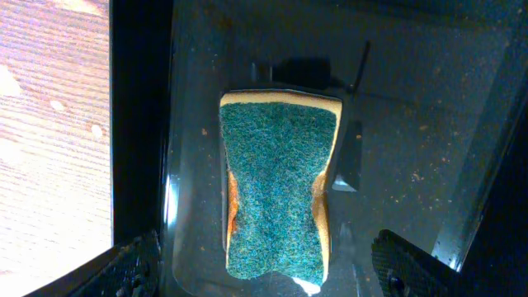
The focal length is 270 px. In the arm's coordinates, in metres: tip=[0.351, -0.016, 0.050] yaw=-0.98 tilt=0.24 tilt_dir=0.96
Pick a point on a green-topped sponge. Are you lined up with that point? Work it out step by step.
Green-topped sponge: pixel (276, 190)
Going straight down, the gripper lands at: (269, 208)
Offset right in the image ≈ 0.003 m
Offset up in the image ≈ 0.009 m
Image right, in the arm's axes = (cos(yaw), sin(yaw)) = (cos(-0.98), sin(-0.98)) = (0.557, -0.830)
Image up, in the arm's axes = (-sin(yaw), cos(yaw)) = (0.830, 0.557)
Move = offset right × image right + offset up × image up = 0.003 × (0.557, -0.830) + 0.009 × (0.830, 0.557) = (0.009, 0.003) m
New position = tip + move = (0.351, -0.016) + (0.009, 0.003) = (0.360, -0.013) m
Length of the move = √(0.009² + 0.003²) = 0.009 m
Lined up (within 0.02 m)? 0.009 < 0.02, so yes
